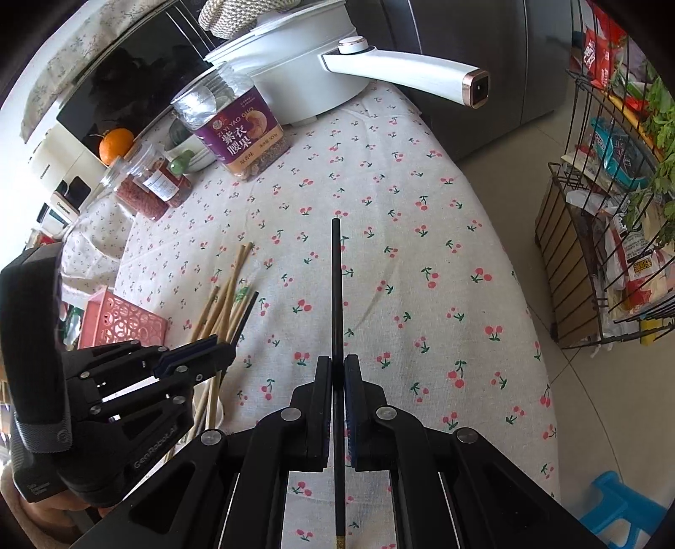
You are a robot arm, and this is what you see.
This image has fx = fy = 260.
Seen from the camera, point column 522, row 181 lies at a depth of 50.6cm.
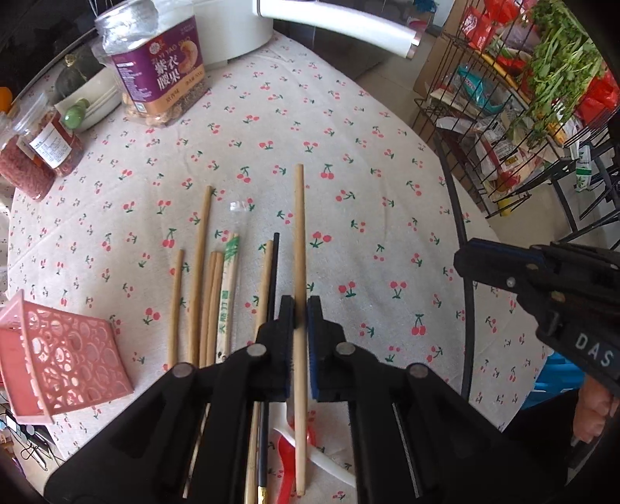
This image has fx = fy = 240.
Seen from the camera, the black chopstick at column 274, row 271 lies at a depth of 17.4cm.
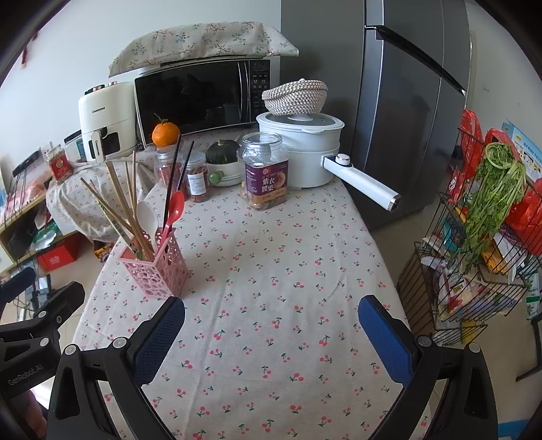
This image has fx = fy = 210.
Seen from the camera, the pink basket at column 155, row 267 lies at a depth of 24.6cm.
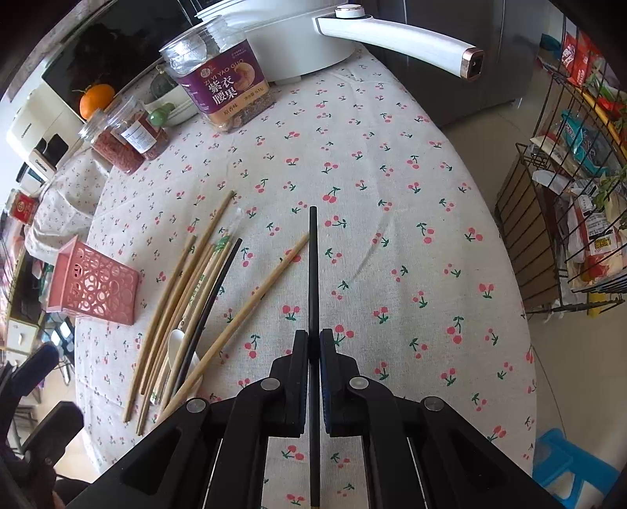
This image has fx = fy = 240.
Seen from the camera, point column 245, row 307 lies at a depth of 18.3cm.
